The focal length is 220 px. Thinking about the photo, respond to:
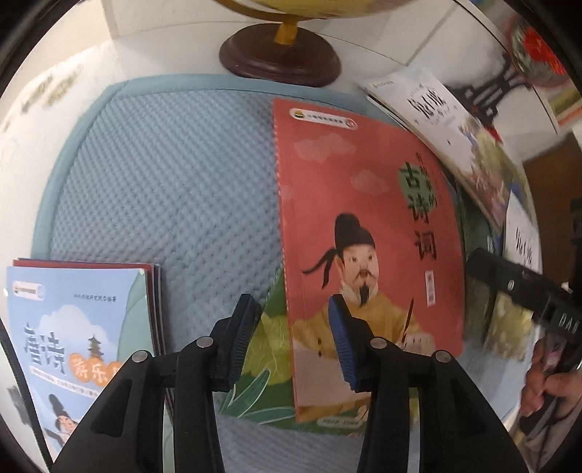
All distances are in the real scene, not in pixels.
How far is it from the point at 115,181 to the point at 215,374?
6.10 inches

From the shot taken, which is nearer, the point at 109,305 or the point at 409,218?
the point at 109,305

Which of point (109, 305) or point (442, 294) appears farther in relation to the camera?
point (442, 294)

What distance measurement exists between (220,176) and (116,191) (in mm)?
84

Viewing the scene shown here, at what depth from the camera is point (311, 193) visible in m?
0.143

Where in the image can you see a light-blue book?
(72, 338)

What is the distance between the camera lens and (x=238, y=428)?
0.364ft

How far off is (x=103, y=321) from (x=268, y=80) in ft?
0.787

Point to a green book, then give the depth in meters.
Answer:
(266, 364), 0.120 meters

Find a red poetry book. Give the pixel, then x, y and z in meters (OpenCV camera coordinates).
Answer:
(367,233), at (0.054, -0.007, 0.145)

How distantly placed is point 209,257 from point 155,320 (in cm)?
5.2

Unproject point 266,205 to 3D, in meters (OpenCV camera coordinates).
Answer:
(-0.015, -0.025, 0.146)

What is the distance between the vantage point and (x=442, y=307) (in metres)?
0.152

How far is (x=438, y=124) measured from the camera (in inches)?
7.56

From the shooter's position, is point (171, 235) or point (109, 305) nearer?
point (109, 305)

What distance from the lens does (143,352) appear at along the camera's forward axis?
6.7 cm

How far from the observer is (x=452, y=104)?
20.8 centimetres

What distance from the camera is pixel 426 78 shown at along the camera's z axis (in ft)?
0.704

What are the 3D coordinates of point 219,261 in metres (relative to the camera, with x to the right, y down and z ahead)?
(-0.043, 0.011, 0.135)

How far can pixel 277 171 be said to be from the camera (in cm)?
14.7

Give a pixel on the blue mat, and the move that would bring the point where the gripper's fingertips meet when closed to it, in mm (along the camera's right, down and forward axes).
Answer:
[164,175], offset (-91, -85, 9)
